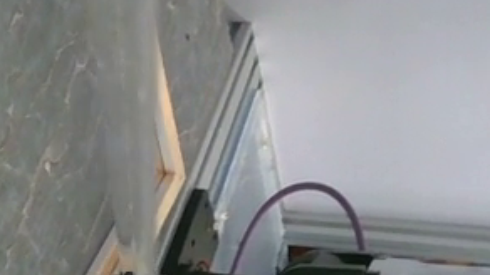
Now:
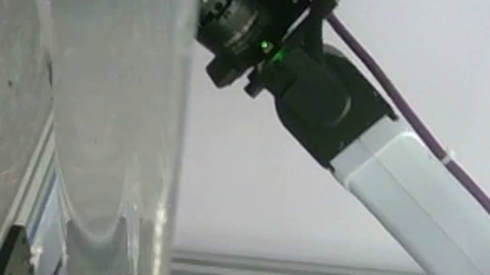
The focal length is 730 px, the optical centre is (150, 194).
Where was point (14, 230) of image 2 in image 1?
[195, 194]
